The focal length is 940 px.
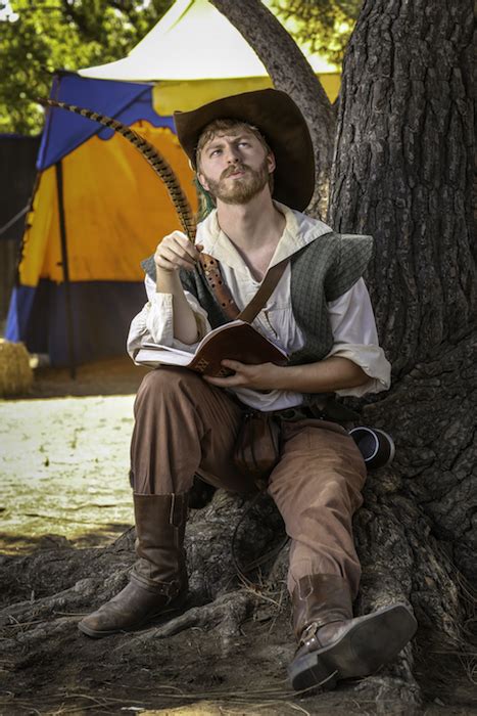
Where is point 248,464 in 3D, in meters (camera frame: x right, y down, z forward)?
(0.03, 0.29, 2.60)

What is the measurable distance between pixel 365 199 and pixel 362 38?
0.56 meters

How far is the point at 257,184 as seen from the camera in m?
2.76

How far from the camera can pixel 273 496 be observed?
2.60 metres

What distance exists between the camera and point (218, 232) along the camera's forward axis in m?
2.80

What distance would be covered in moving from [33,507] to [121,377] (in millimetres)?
4963

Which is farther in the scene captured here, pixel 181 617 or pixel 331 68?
pixel 331 68

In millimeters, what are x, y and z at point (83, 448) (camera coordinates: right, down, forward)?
(-965, 562, 5863)

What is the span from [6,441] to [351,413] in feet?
12.2

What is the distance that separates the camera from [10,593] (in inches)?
122

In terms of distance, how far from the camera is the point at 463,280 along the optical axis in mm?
3135

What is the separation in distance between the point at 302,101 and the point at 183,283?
5.50ft

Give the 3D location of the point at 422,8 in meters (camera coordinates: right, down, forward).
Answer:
(0.62, -1.17, 3.16)

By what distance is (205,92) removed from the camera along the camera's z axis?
8148 mm

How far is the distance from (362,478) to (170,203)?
8243 millimetres

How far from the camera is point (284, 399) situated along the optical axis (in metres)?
2.75

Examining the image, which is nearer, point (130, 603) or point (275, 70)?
point (130, 603)

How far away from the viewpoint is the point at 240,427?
269cm

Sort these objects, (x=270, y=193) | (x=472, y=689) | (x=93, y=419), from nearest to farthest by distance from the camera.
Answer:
(x=472, y=689)
(x=270, y=193)
(x=93, y=419)

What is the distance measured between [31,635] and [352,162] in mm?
1828

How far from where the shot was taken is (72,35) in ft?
54.7

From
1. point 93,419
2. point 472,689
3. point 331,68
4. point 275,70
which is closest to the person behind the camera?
point 472,689
